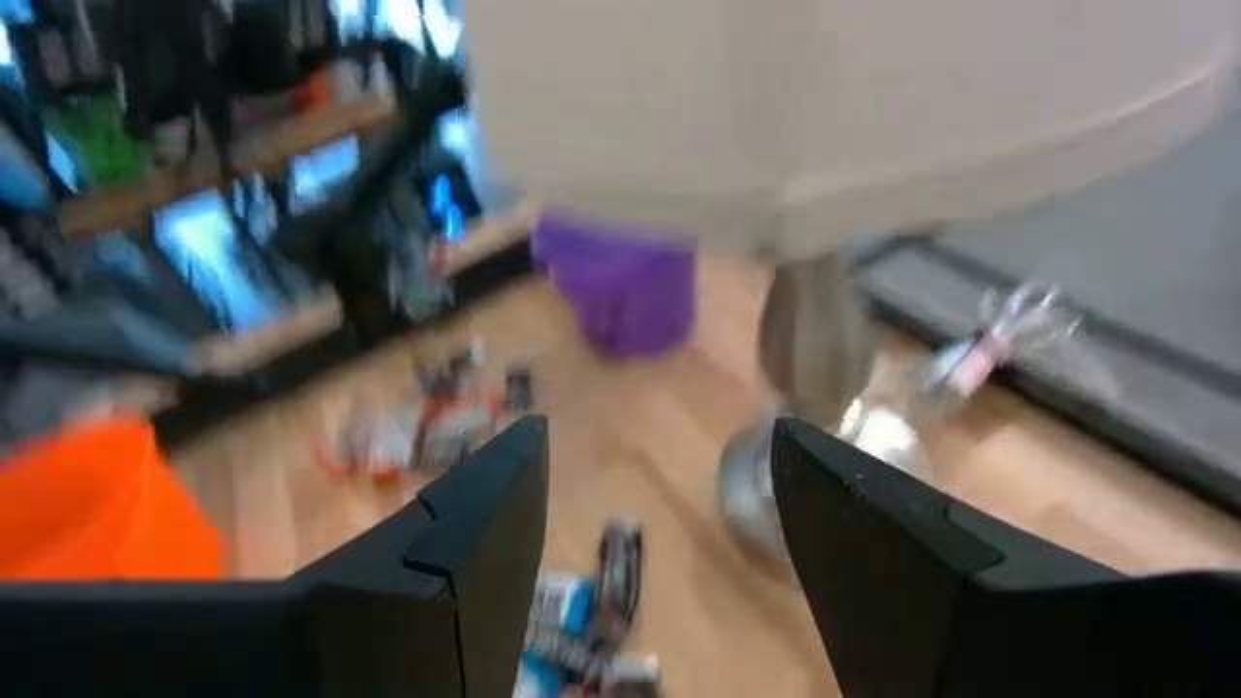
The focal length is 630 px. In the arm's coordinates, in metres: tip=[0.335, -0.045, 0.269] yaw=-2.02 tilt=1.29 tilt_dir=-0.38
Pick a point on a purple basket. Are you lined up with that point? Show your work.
Purple basket: at (617, 284)
Going straight down, the gripper lands: below the image
Error right in the image ≈ -0.056 m
Error up in the image ≈ 0.354 m
Image right, in the arm's axes = (cos(yaw), sin(yaw)) = (cos(-2.02), sin(-2.02)) = (-0.434, -0.901)
Image up, in the arm's axes = (-sin(yaw), cos(yaw)) = (0.901, -0.434)
Move = error right * image right + error up * image up = -0.056 * (-0.434, -0.901) + 0.354 * (0.901, -0.434) = (0.343, -0.103) m
Goal = tip + move = (0.335, -0.045) + (0.343, -0.103) = (0.678, -0.148) m
Distance to move = sqrt(0.343^2 + (-0.103)^2) = 0.358 m
Lined up (within 0.02 m)? 0.358 >= 0.02, so no
